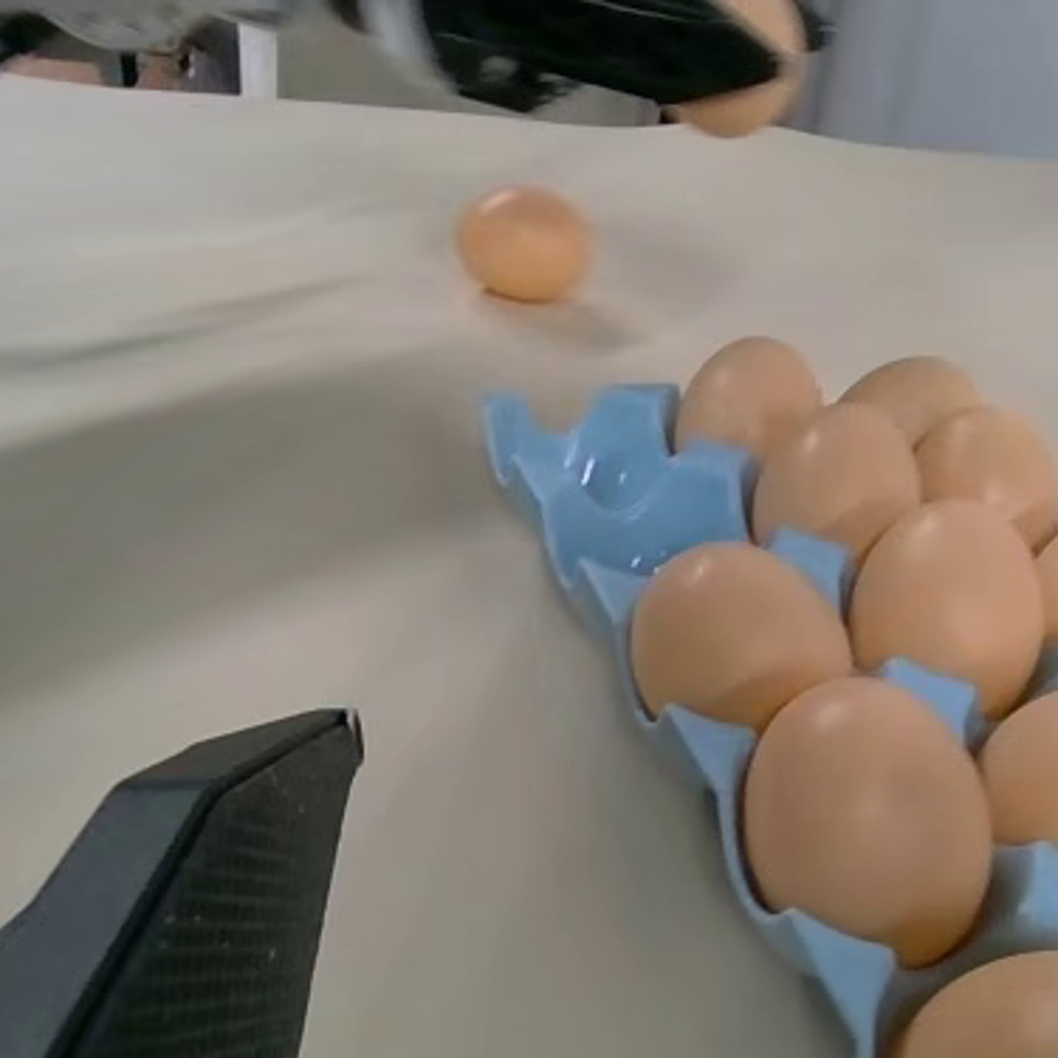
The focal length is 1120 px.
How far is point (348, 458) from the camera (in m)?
0.31
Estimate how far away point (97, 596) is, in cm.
24.8
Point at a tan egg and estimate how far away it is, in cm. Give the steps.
Location: (861, 811)
Opposite edges: (752, 764), (992, 863)
Size in the image = sqrt((992 - 752)^2 + (863 - 764)^2) = 260 px
Real size ≈ 4.5 cm
Depth = focal length * real size / size in the image = 1120 * 4.5 / 260 = 19.4 cm
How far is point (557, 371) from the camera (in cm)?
38.7
